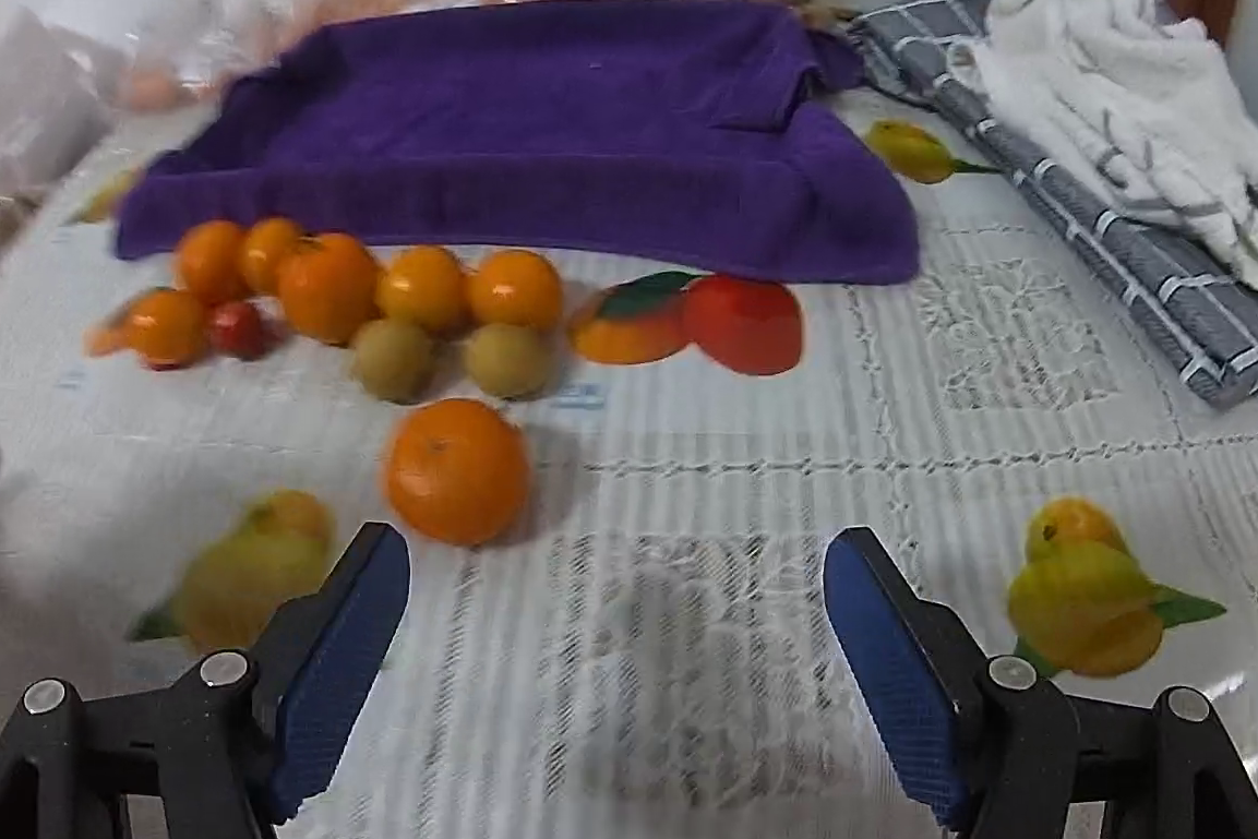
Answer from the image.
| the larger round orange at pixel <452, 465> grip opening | 4.0cm. |
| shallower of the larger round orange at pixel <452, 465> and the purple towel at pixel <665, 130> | The larger round orange. |
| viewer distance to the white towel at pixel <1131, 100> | 22.5cm. |
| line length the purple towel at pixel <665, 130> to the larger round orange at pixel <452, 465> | 21.6cm. |
